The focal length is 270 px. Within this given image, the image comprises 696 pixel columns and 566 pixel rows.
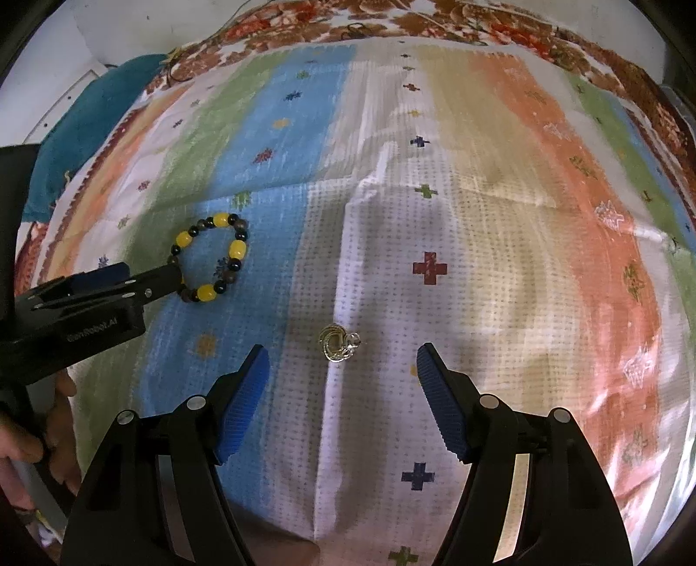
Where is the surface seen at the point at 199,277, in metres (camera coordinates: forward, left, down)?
(0.182, 0.113, -0.005)

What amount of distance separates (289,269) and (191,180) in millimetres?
174

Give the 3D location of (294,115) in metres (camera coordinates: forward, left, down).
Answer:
(0.243, 0.057, -0.182)

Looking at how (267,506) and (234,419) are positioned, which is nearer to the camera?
(234,419)

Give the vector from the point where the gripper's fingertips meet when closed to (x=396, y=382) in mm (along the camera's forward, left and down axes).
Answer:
(3, -25, 15)

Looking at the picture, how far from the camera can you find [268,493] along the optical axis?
11.7 cm

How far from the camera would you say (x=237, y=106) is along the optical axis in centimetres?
27.6

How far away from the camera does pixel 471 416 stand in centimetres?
6.9

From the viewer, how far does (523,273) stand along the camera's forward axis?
14.2cm

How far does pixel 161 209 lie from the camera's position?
0.223 meters

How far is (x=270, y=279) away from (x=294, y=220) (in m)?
0.046

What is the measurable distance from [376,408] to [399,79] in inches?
13.25

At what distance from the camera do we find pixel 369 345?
142 millimetres

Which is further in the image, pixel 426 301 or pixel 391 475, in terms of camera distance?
pixel 426 301

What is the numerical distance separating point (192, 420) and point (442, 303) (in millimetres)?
132

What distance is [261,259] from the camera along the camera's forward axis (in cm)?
17.6

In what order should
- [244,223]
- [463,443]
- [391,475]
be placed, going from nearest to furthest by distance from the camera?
[463,443] → [391,475] → [244,223]

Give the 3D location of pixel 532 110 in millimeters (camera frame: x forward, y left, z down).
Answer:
(218, -228, -215)

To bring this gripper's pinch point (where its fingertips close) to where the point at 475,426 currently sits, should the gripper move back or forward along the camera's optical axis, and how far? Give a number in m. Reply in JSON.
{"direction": "back", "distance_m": 0.062}

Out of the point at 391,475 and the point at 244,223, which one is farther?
the point at 244,223

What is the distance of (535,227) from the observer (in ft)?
0.498

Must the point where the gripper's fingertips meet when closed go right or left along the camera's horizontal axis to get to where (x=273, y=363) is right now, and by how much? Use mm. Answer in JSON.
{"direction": "left", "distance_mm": 44}

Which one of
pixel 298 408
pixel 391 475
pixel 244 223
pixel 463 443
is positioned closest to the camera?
pixel 463 443

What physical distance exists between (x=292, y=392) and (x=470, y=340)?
0.103m

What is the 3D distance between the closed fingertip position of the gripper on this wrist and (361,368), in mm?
13

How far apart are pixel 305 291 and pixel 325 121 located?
179 millimetres

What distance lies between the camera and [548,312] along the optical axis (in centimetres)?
13.2
